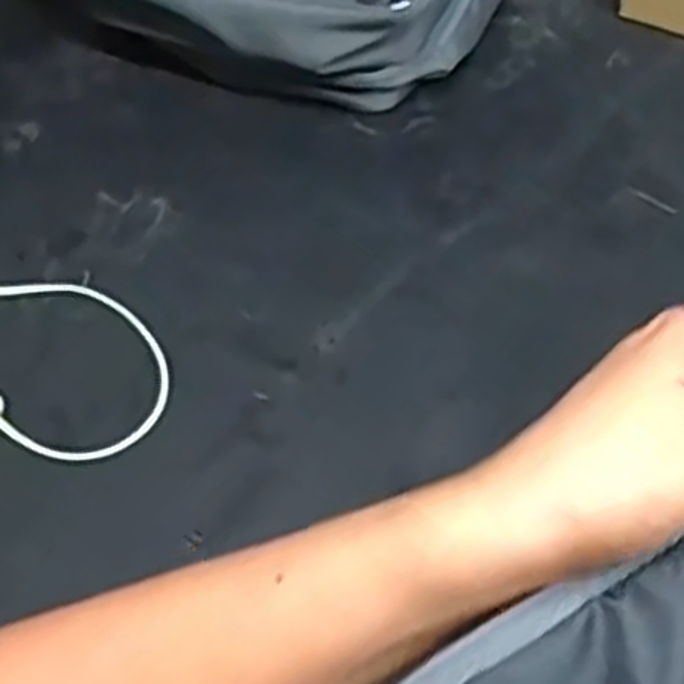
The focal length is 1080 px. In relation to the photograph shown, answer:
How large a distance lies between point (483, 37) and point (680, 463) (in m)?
0.58

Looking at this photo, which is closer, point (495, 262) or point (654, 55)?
point (495, 262)

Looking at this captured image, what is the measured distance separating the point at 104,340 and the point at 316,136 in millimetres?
212

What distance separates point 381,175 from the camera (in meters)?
0.73

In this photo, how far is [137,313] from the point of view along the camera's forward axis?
0.67 metres

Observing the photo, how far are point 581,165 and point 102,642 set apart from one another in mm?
515

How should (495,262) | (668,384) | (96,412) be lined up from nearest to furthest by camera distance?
1. (668,384)
2. (96,412)
3. (495,262)

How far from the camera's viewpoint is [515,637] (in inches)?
11.45

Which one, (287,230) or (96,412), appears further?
(287,230)

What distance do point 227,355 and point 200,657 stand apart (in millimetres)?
347

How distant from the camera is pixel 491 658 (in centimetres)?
28.7

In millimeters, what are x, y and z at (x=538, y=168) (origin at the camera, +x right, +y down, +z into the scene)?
(134, -118, 724)

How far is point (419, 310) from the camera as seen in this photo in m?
0.66

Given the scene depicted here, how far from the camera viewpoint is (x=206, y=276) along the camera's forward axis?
0.68 metres

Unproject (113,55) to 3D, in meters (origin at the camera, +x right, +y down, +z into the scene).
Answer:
(-0.175, -0.219, 0.824)

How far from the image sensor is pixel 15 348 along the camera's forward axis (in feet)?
2.13

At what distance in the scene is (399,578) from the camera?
292 mm

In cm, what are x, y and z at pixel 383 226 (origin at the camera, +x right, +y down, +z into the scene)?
(2.7, -7.5, 69.5)

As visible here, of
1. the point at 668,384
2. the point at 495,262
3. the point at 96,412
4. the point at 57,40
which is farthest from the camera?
the point at 57,40

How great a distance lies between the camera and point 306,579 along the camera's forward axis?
0.973 feet

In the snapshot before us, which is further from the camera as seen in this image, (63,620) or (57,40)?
(57,40)

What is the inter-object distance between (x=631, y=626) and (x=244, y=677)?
0.10 meters

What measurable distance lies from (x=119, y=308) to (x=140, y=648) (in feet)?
1.28
